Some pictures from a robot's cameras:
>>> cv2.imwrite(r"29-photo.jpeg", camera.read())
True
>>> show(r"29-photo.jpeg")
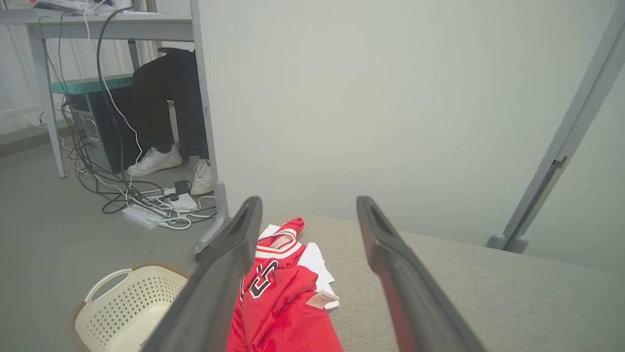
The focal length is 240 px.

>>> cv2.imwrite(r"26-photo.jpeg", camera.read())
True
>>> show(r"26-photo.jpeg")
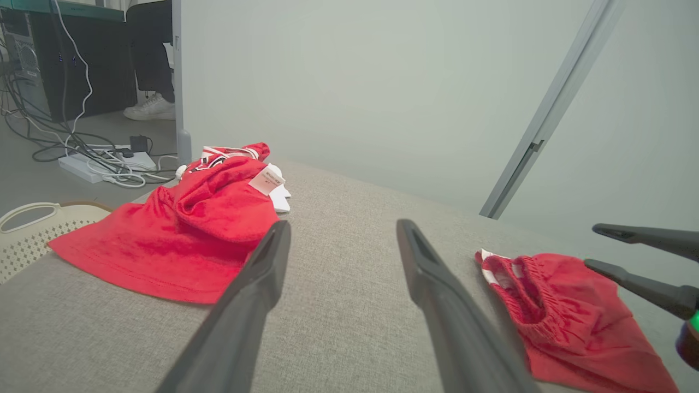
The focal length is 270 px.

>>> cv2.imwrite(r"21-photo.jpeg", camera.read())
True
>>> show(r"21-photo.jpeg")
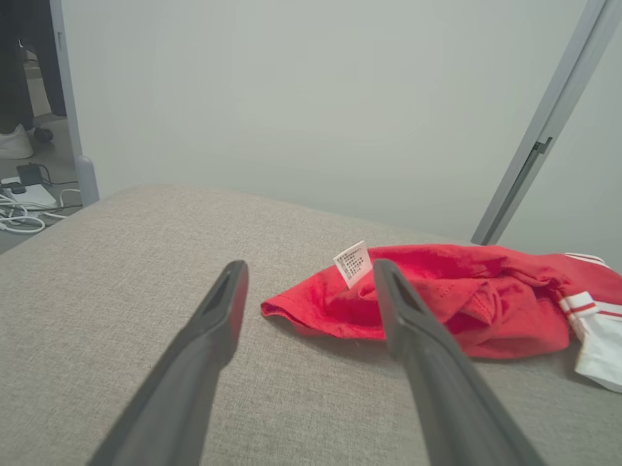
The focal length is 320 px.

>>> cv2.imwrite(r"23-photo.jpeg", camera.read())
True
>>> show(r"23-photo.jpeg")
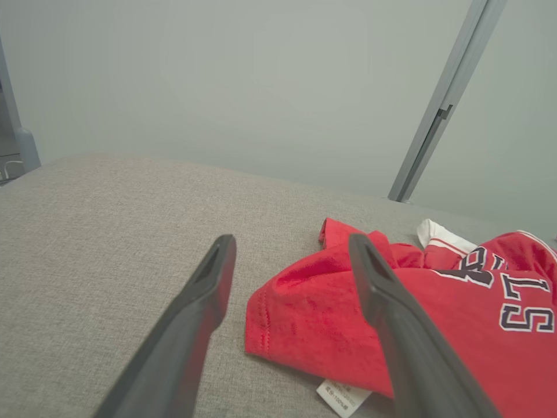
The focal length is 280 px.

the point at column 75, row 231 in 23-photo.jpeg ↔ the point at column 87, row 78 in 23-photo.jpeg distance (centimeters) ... 56.7
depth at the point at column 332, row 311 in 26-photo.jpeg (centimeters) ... 23.6
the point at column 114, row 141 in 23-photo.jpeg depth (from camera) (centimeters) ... 74.7
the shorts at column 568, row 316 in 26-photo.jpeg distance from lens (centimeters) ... 22.8
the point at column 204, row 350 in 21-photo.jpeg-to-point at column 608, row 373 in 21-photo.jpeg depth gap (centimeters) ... 15.3
